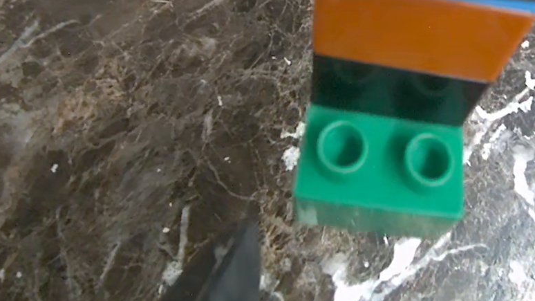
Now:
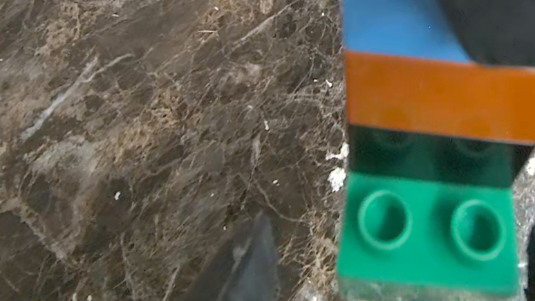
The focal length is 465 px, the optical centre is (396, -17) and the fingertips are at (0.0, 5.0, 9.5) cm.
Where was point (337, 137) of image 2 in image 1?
[293, 115]
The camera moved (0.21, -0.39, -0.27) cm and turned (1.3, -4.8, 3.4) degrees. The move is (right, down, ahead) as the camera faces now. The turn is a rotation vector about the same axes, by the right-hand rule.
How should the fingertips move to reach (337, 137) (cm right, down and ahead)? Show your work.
In image 1: (293, 115)
Lens distortion: small
With the camera's turn undone = (293, 115) rotated by (-1.3, 4.8, -3.4) degrees = (341, 129)
Disparity in y = 129 - 137 = -8 px, too small to triangulate
Depth by eye ≈ 23.8 cm
Right of the camera ≈ -3.0 cm
Down from the camera ≈ 7.4 cm
Offset = (right, down, depth) - fingertips = (-3.0, 7.4, 23.8) - (0.0, 5.0, 9.5) = (-3.0, 2.4, 14.3) cm
Between the fingers? no
